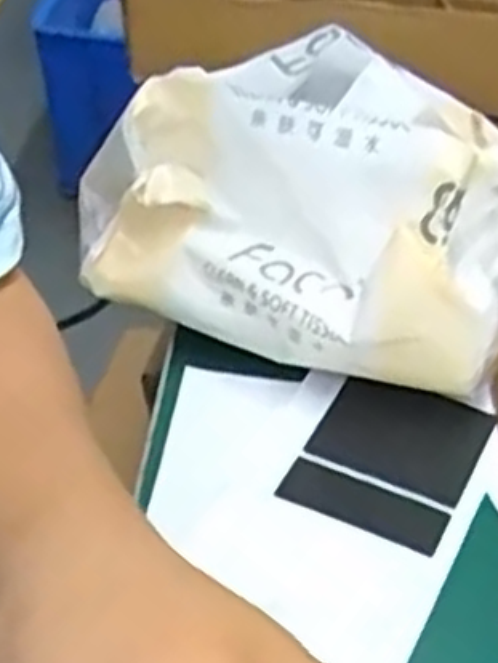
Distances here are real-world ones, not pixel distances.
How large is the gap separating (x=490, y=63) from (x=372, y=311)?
146mm

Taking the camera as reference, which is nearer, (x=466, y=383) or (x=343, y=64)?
(x=466, y=383)

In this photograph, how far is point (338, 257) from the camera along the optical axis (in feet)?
1.19

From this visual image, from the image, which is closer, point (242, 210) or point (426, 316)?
point (426, 316)

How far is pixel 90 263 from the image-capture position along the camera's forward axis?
0.40m

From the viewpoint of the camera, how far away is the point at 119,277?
399 mm

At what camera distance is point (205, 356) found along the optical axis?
39.8 centimetres

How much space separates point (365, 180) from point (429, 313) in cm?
5.0

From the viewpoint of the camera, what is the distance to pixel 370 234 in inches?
13.80

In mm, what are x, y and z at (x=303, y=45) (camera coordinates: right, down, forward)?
(20, -101, 374)

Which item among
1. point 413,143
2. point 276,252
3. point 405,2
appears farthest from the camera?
point 405,2

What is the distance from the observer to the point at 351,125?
34.8cm

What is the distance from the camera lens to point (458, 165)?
0.34 m

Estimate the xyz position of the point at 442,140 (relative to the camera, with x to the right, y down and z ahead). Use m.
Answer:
(0.064, -0.063, 0.338)

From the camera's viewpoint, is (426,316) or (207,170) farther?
(207,170)

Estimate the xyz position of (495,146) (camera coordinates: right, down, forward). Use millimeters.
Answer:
(90, -67, 371)

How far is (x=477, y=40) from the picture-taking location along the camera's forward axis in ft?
1.42

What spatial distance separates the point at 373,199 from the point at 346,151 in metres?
0.02

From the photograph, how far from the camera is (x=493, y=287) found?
366mm

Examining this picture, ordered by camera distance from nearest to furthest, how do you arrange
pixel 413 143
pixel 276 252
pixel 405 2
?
1. pixel 413 143
2. pixel 276 252
3. pixel 405 2

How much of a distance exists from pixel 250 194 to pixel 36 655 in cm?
26.9

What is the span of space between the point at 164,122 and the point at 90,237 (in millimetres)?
52

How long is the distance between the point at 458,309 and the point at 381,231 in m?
0.04
